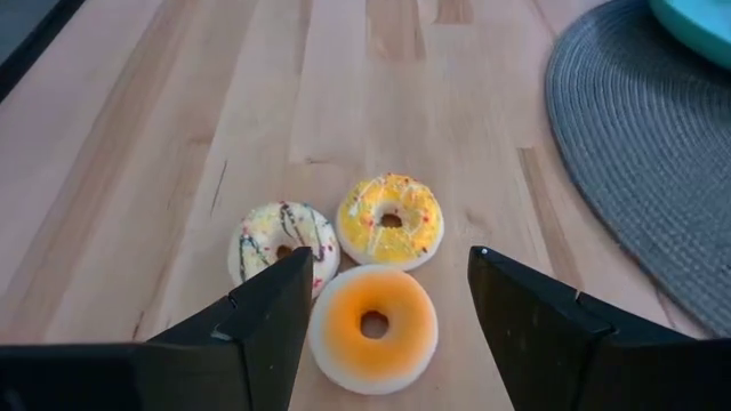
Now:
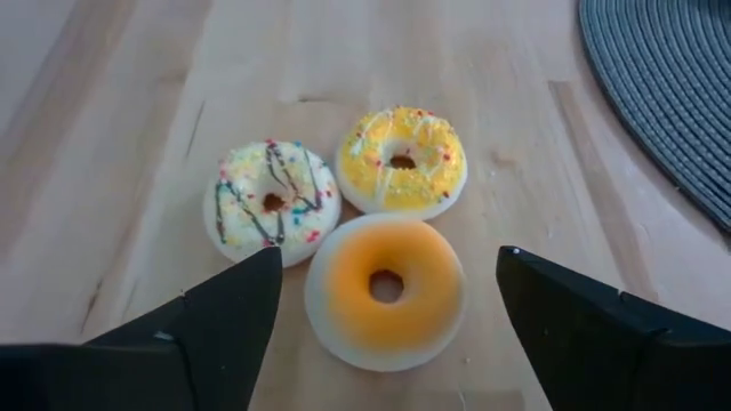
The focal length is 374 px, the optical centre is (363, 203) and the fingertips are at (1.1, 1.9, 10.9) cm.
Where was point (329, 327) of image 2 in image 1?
[328, 357]
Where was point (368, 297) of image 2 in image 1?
[359, 333]
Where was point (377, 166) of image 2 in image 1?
[370, 225]
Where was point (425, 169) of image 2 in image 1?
[408, 229]
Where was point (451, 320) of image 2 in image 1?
[425, 352]
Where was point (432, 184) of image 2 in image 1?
[413, 242]
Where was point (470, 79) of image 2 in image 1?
[450, 145]
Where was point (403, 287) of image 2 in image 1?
[388, 325]
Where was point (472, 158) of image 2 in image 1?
[449, 216]
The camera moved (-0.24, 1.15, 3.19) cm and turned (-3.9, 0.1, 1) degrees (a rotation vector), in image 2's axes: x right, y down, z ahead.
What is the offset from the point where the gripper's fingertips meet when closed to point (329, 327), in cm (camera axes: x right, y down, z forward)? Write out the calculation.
Same point in image 1: (328, 357)
Lens distortion: small
Without the rotation = (328, 357) rotated by (3.9, -0.1, -1) degrees = (331, 329)
Parallax in x = 331 - 329 = 2 px, too small to triangulate
Depth: about 10.5 cm
Right of the camera = (x - centre x) * depth / focal length = (329 - 363) * 10.5 / 374 = -1.0 cm
Down from the camera = (y - centre y) * depth / focal length = (327 - 203) * 10.5 / 374 = 3.5 cm
Offset = (right, down, depth) - fingertips = (-1.0, 3.5, 10.5) - (1.1, 1.9, 10.9) = (-2.1, 1.6, -0.4) cm
Would the fingertips close on that exact spot? maybe
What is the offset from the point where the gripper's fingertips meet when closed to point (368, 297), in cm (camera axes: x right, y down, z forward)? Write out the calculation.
Same point in image 1: (359, 333)
Lens distortion: small
Without the rotation = (359, 333) rotated by (3.9, -0.1, -1) degrees = (360, 305)
Parallax in x = 360 - 368 = -8 px, too small to triangulate
Depth: about 11.1 cm
Right of the camera = (x - centre x) * depth / focal length = (368 - 363) * 11.1 / 374 = 0.1 cm
Down from the camera = (y - centre y) * depth / focal length = (297 - 203) * 11.1 / 374 = 2.8 cm
Offset = (right, down, depth) - fingertips = (0.1, 2.8, 11.1) - (1.1, 1.9, 10.9) = (-1.0, 0.9, 0.2) cm
Would the fingertips close on that exact spot? yes
